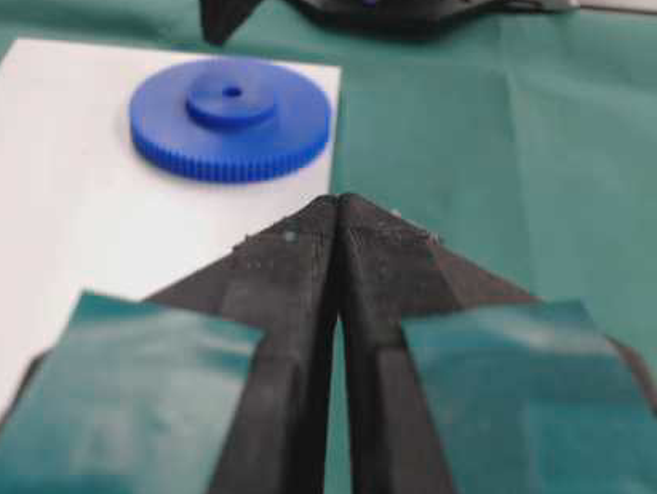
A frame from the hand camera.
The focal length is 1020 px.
1. Guess how far pixel (147,264) is from the lens. Roughly is fine. Reply in plain English.
Close to 510 mm.
2. What's the distance between pixel (430,47) and pixel (378,39)? Roughly is fine. Reply in plain English.
Roughly 36 mm in a straight line.
3. Is pixel (350,53) in front of pixel (609,270), as seen from the camera? (yes/no)
No
4. Compute the norm of the vector from pixel (147,264) to pixel (163,82). Roughly is fine. Reply in plain English.
The distance is about 131 mm.
5. What distance separates pixel (378,39) from the camera? Roughly is fine. Reply in plain English.
It's roughly 685 mm from the lens.
6. Report the depth value at pixel (430,47). Roughly is fine. Reply in plain English.
683 mm.
7. From where this photo was taken, how far away is pixel (163,82)? Roughly is fine. Reply in plain English.
Its depth is about 589 mm.
